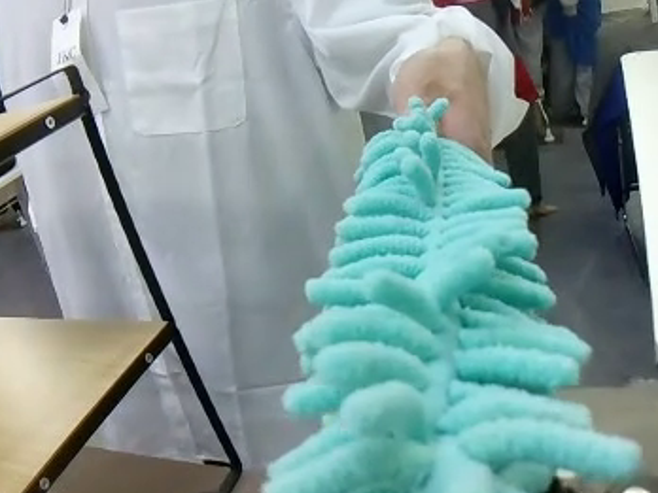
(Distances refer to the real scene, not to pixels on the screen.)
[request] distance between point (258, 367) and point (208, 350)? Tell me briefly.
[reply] About 5.7 cm, straight-line.
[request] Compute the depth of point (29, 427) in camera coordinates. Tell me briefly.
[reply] Estimated at 42.1 cm.
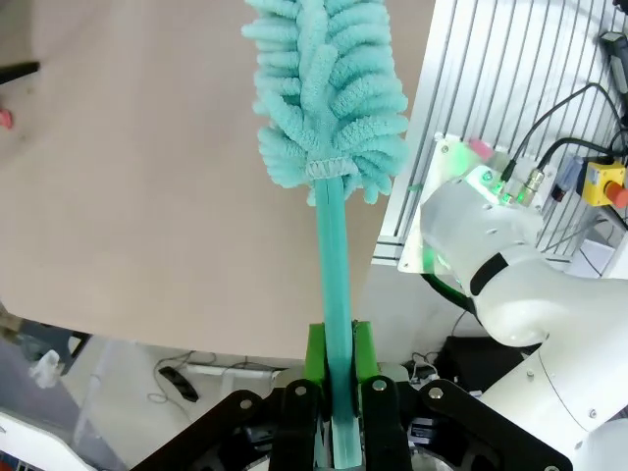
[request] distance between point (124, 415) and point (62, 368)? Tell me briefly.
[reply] About 128.0 cm, straight-line.
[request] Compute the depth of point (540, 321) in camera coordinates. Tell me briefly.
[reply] Estimated at 30.3 cm.
